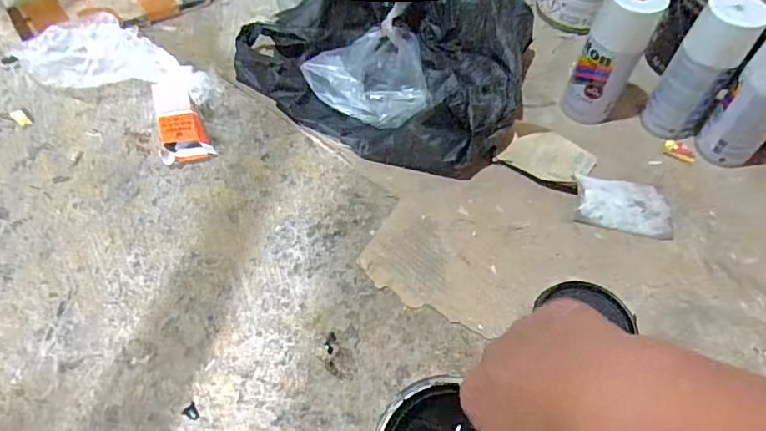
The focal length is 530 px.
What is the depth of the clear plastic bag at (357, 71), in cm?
70.1
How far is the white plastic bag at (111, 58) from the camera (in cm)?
65.1
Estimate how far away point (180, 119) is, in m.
0.626
